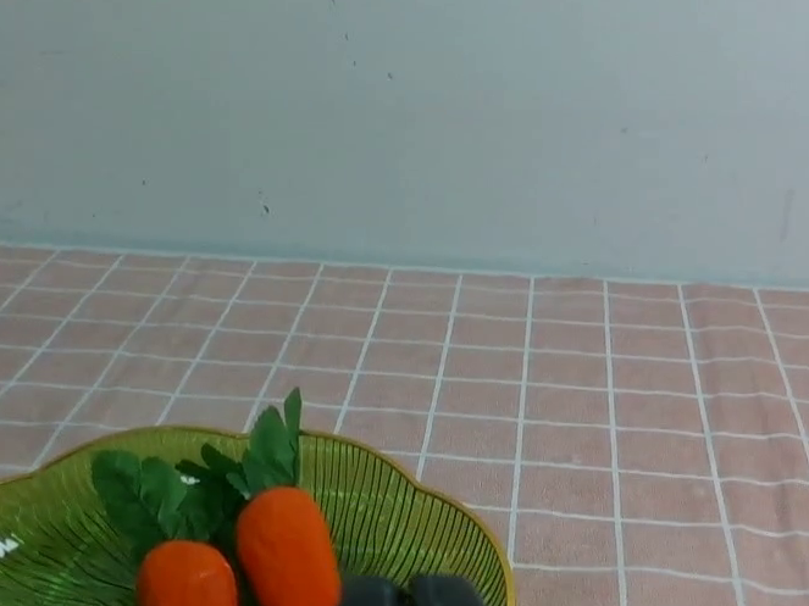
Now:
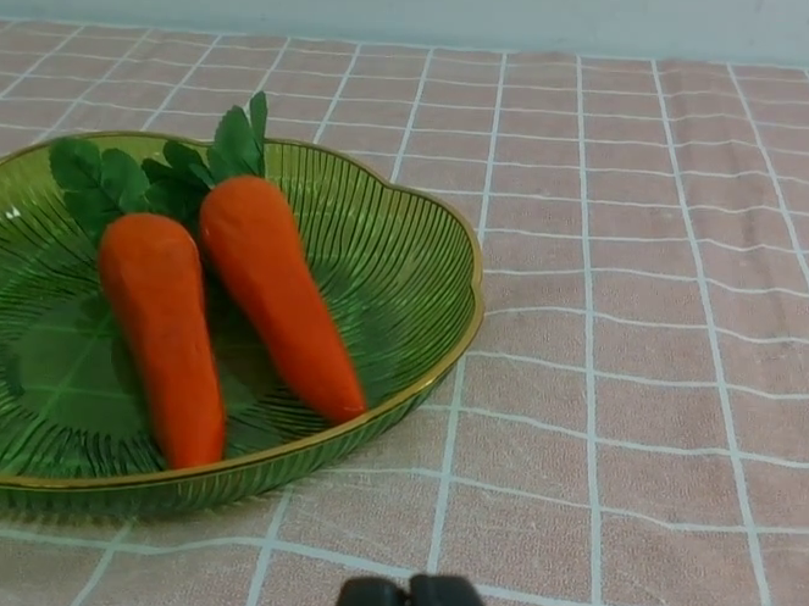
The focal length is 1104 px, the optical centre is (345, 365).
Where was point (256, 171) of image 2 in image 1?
[291, 473]
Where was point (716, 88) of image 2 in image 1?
[743, 324]
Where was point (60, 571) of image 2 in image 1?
out of view
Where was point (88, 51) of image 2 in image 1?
[128, 285]
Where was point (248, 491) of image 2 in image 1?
out of view
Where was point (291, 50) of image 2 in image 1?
[323, 281]
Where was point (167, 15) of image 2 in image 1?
[204, 238]
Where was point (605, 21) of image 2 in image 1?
[631, 244]
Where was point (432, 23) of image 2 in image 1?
[461, 246]
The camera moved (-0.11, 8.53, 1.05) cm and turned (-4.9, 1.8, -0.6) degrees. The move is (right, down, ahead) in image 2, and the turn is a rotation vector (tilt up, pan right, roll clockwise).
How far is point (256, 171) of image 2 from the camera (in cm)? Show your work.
Match in image 1: (291, 473)
Lens distortion: small
Corrected for the turn = (291, 473) rotated by (4.9, -1.8, 0.6) degrees = (256, 378)
Parallax in y = 378 − 171 = 207 px
Pixels from centre = 378 − 365 = 13 px
Depth = (focal length × move down − pixels from centre × move ahead) / parallax = (1104 × 8.53 − 13 × 1.05) / 207 = (9417.12 − 13.65) / 207 = 9403.47 / 207 = 45.4 cm
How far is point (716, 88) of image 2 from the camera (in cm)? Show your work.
Match in image 1: (743, 324)
Lens distortion: small
Corrected for the turn = (743, 324) rotated by (4.9, -1.8, 0.6) degrees = (708, 234)
Parallax in y = 234 − 88 = 146 px
Pixels from centre = 234 − 365 = -131 px
Depth = (focal length × move down − pixels from centre × move ahead) / parallax = (1104 × 8.53 − (-131) × 1.05) / 146 = (9417.12 − (-137.55)) / 146 = 9554.67 / 146 = 65.4 cm
